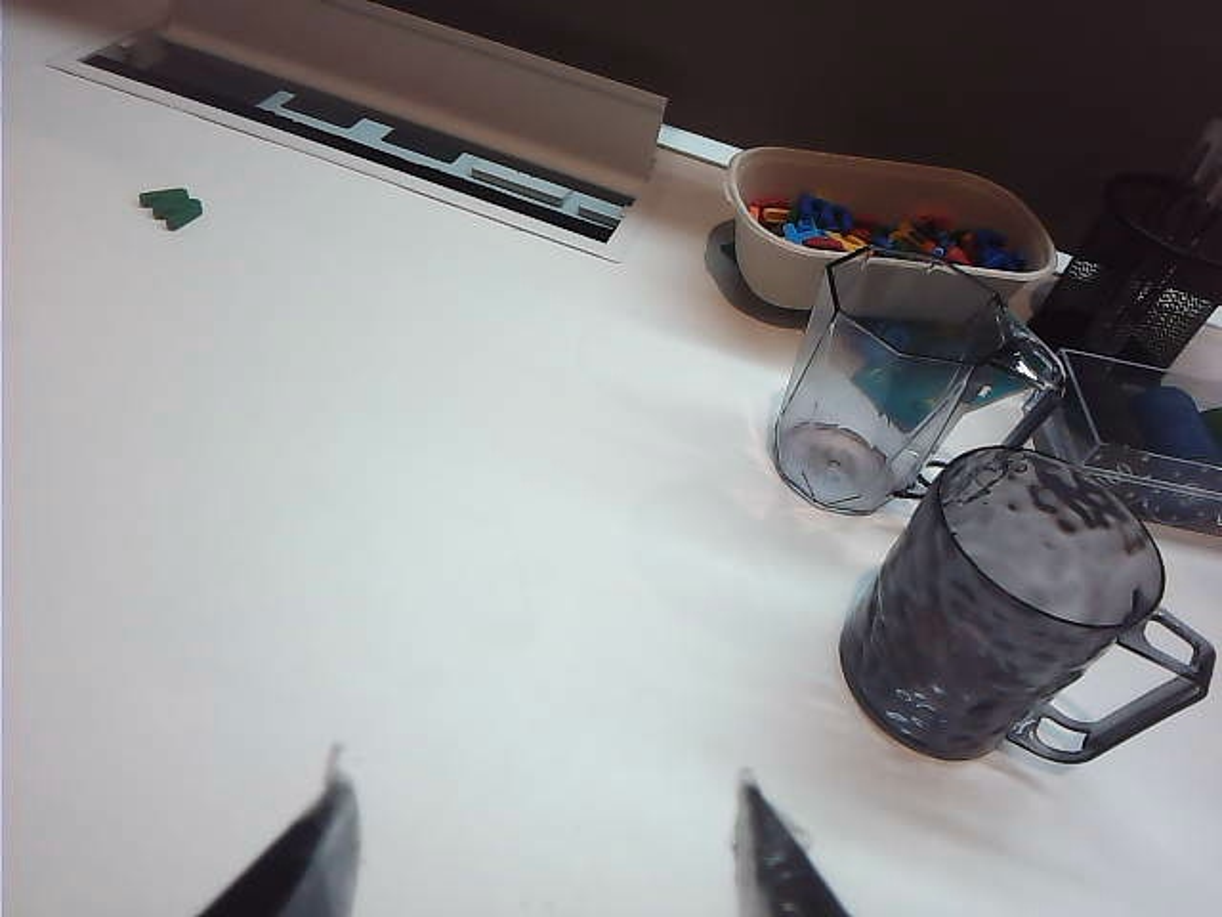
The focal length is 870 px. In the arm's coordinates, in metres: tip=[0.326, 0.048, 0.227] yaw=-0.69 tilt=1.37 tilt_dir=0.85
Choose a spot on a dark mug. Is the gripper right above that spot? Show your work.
Dark mug: at (1020, 572)
Where the gripper would land: below the picture
Error right in the picture ≈ 0.189 m
Error up in the picture ≈ 0.178 m
Picture right, in the arm's axes = (cos(yaw), sin(yaw)) = (cos(-0.69), sin(-0.69)) = (0.771, -0.637)
Picture up, in the arm's axes = (-sin(yaw), cos(yaw)) = (0.637, 0.771)
Move = error right · picture right + error up · picture up = 0.189 · (0.771, -0.637) + 0.178 · (0.637, 0.771) = (0.259, 0.017) m
Target = tip + move = (0.326, 0.048) + (0.259, 0.017) = (0.585, 0.065) m
Distance to move = √(0.259² + 0.017²) = 0.260 m
Lined up (within 0.02 m)? 0.260 ≥ 0.02, so no
